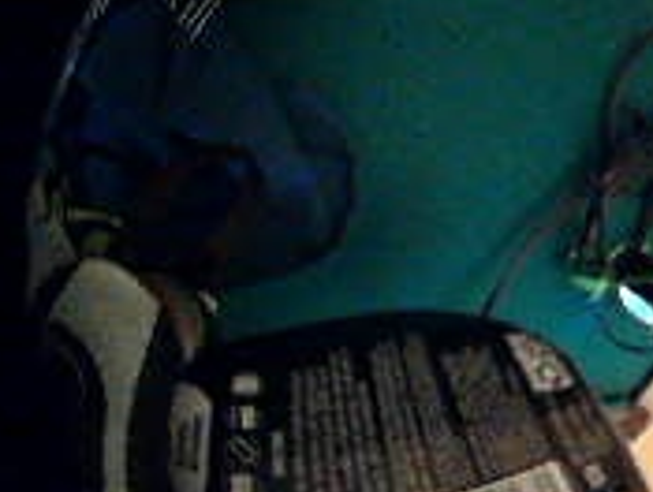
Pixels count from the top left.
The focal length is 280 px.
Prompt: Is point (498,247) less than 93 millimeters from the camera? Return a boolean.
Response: false

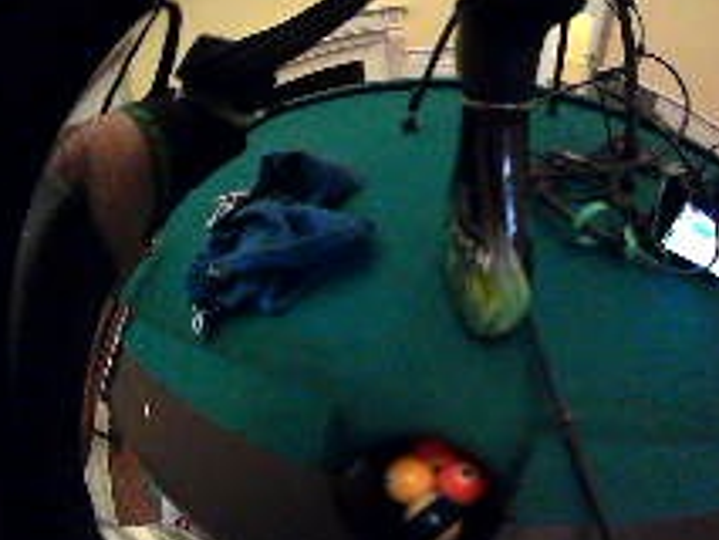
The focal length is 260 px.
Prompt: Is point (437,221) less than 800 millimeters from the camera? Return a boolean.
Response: true

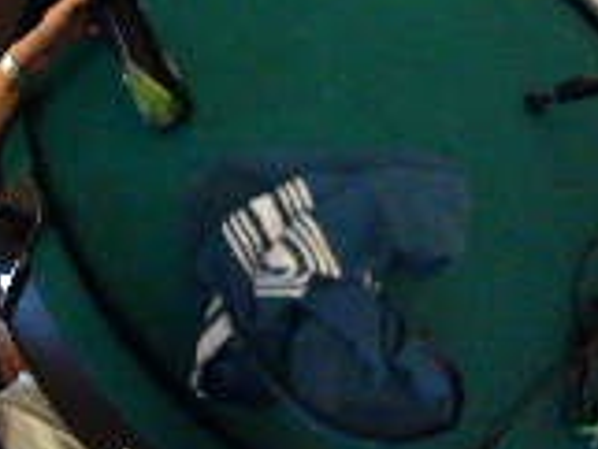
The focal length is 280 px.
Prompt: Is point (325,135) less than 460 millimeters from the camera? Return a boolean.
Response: true

